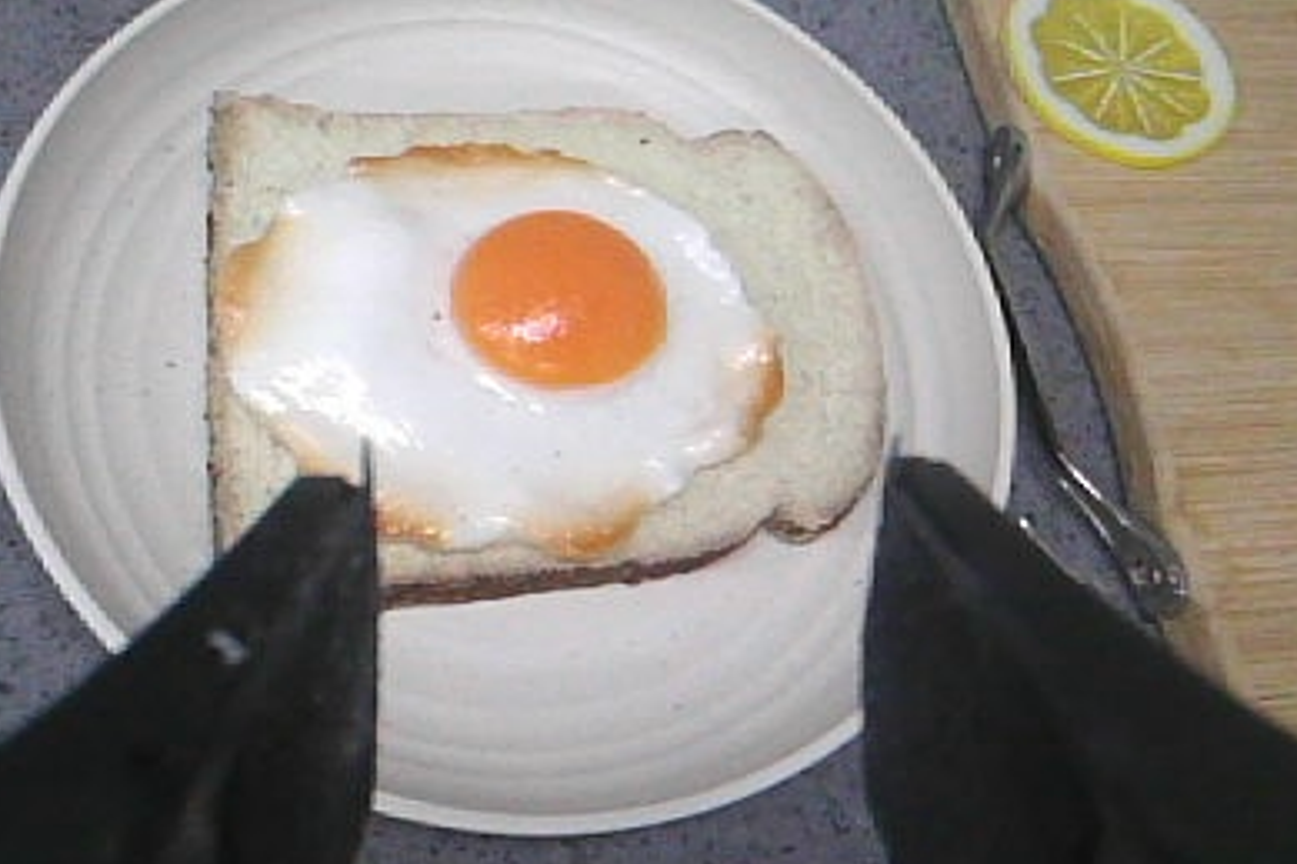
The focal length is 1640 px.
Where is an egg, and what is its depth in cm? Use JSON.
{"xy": [535, 338], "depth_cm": 31.1}
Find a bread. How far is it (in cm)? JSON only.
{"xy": [795, 482], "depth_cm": 31.8}
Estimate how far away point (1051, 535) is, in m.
0.344
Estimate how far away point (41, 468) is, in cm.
28.3
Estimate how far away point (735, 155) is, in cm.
35.6
